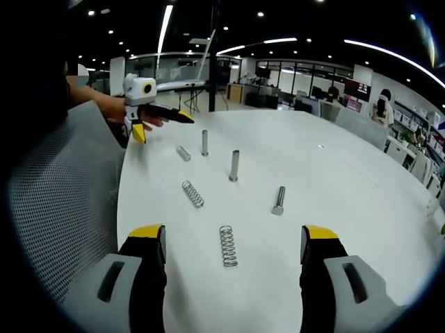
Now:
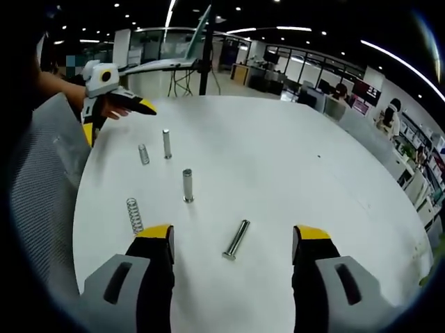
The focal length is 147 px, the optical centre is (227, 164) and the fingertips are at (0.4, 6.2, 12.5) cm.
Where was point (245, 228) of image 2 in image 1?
[283, 191]
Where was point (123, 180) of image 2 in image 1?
[170, 172]
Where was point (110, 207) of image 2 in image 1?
[164, 193]
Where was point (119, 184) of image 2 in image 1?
[167, 176]
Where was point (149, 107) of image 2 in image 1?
[187, 117]
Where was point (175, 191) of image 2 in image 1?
[219, 176]
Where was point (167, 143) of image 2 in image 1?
[205, 142]
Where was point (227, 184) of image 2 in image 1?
[259, 168]
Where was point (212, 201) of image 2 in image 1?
[251, 179]
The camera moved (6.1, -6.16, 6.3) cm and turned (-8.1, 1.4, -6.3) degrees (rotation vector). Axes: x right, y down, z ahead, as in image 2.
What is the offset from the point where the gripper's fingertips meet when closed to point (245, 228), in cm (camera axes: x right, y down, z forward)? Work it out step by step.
Same point in image 1: (283, 191)
Lens distortion: small
Corrected for the turn = (283, 191) rotated by (8.1, -1.4, 6.3) degrees = (276, 175)
Disparity in y = 175 - 228 = -53 px
Pixels from centre = 175 - 164 = 11 px
Depth = (focal length * move down - pixels from centre * move ahead) / disparity = (147 * (-6.16) - 11 * 6.3) / (-53) = (-905.52 - 69.3) / (-53) = -974.82 / (-53) = 18.4 cm
Right of the camera ≈ 2.3 cm
Down from the camera ≈ 8.6 cm
From the fingertips = (right, down, depth) - fingertips = (2.3, 8.6, 18.4) - (0.4, 6.2, 12.5) = (1.9, 2.4, 5.9) cm
Between the fingers? no
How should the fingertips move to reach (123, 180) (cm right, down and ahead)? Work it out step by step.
Same point in image 1: (170, 172)
Lens distortion: too large to triangulate
Depth by eye ≈ 20.9 cm
Right of the camera ≈ -18.2 cm
Down from the camera ≈ 2.7 cm
From the fingertips = (right, down, depth) - fingertips = (-18.2, 2.7, 20.9) - (0.4, 6.2, 12.5) = (-18.6, -3.5, 8.4) cm
Between the fingers? no
